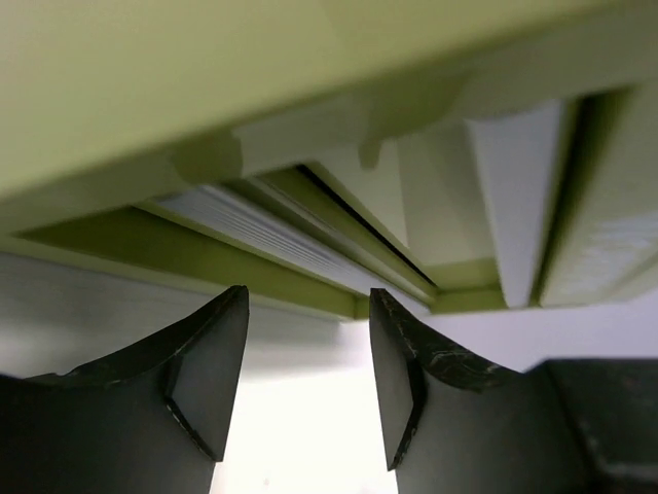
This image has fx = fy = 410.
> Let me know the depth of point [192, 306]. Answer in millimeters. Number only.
180
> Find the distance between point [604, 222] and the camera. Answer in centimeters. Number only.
10.4
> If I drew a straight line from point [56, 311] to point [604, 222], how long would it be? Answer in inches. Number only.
6.3
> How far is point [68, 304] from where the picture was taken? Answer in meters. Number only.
0.128
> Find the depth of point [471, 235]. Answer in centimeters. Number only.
15.9
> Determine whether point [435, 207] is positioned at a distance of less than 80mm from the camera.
Nope.
